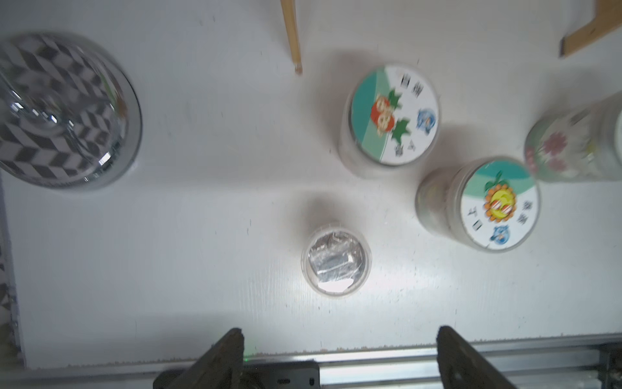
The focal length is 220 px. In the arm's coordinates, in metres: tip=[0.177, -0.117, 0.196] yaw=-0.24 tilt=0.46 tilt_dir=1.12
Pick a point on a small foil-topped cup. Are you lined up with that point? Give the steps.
Small foil-topped cup: pixel (336, 260)
Spot straight below the gripper: (318, 261)
Gap right in the image ~ 0.017 m
Gap up in the image ~ 0.000 m
Image right, in the arm's axes = (cos(yaw), sin(yaw)) = (cos(-0.24), sin(-0.24)) = (0.971, -0.238)
Image up, in the arm's axes = (-sin(yaw), cos(yaw)) = (0.238, 0.971)
Move = gap right * image right + gap up * image up = 0.017 * (0.971, -0.238) + 0.000 * (0.238, 0.971) = (0.017, -0.004) m
Goal = tip + move = (0.177, -0.117) + (0.017, -0.004) = (0.194, -0.121) m
Length of the move = sqrt(0.017**2 + (-0.004)**2) = 0.017 m
Lined up (within 0.02 m)? 0.017 < 0.02, so yes
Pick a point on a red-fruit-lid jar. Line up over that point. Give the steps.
Red-fruit-lid jar: pixel (394, 115)
Spot straight below the gripper: (318, 261)
Gap right in the image ~ 0.063 m
Gap up in the image ~ 0.121 m
Image right, in the arm's axes = (cos(yaw), sin(yaw)) = (cos(-0.24), sin(-0.24)) = (0.971, -0.238)
Image up, in the arm's axes = (-sin(yaw), cos(yaw)) = (0.238, 0.971)
Move = gap right * image right + gap up * image up = 0.063 * (0.971, -0.238) + 0.121 * (0.238, 0.971) = (0.090, 0.102) m
Goal = tip + move = (0.177, -0.117) + (0.090, 0.102) = (0.267, -0.015) m
Length of the move = sqrt(0.090**2 + 0.102**2) = 0.136 m
Lined up to begin with (within 0.02 m)? 0.136 >= 0.02, so no
